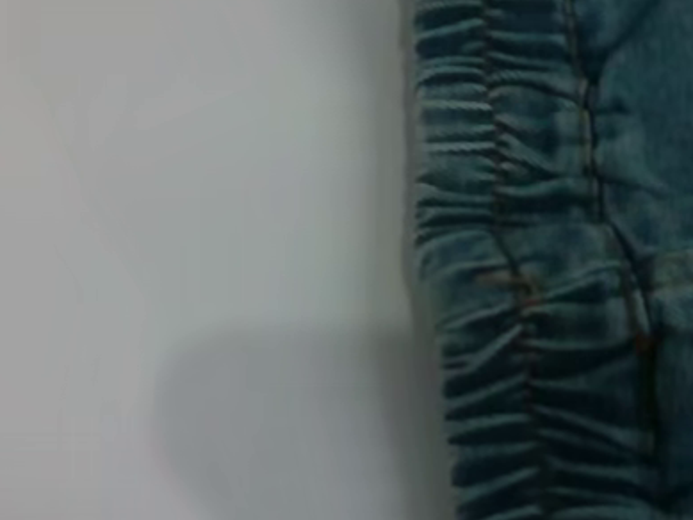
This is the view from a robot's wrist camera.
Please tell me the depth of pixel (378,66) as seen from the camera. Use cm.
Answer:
28.9 centimeters
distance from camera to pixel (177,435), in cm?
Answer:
24.0 centimeters
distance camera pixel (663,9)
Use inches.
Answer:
11.1 inches
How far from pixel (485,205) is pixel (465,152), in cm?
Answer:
1.5 centimeters
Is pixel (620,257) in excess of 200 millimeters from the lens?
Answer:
Yes
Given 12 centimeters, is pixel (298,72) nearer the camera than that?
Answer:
No
